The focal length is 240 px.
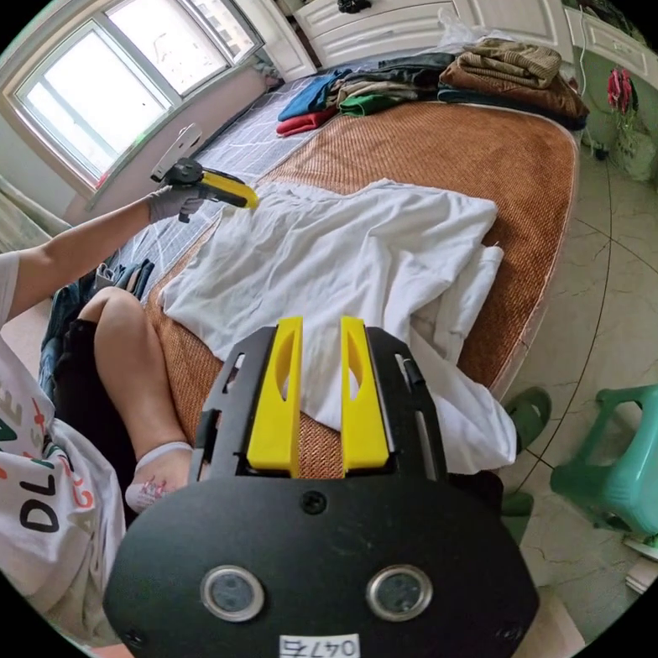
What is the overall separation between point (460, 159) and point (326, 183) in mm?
225

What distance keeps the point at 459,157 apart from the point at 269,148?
605 millimetres

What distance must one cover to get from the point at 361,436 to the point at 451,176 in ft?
1.146

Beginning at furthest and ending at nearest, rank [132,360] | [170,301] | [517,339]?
[170,301]
[132,360]
[517,339]

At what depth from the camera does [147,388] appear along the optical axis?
280 mm

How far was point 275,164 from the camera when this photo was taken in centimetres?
52.1

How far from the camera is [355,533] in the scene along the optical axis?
0.129ft

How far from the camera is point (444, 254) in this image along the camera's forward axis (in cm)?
20.3

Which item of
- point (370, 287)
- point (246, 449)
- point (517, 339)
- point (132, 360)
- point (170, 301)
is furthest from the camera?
point (170, 301)

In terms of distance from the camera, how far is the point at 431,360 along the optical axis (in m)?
0.170

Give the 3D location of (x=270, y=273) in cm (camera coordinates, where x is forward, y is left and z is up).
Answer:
(31.4, 8.1, 7.7)

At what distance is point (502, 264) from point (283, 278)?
0.833 ft

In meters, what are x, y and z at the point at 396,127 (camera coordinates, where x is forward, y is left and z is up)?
(0.370, -0.140, 0.417)

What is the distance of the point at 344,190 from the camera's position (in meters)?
0.331

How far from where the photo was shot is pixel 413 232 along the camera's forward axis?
236 mm

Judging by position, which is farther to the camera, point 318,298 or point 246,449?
point 318,298

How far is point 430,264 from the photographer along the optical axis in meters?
0.206

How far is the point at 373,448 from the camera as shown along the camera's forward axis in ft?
0.206

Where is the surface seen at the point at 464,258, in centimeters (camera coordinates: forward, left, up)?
(19.0, -12.5, 6.5)

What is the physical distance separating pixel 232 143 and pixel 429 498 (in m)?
1.402

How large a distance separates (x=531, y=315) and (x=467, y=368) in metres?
0.081

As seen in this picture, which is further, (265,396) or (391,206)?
(391,206)

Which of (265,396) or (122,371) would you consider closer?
(265,396)
